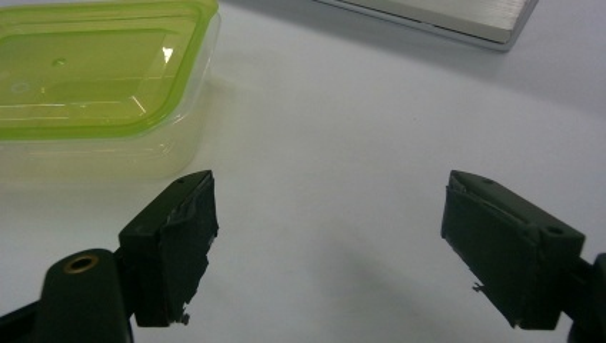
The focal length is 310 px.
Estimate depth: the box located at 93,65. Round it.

20 cm.

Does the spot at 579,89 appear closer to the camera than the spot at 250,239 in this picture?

No.

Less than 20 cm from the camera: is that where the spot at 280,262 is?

Yes.

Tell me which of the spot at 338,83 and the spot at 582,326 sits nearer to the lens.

The spot at 582,326.

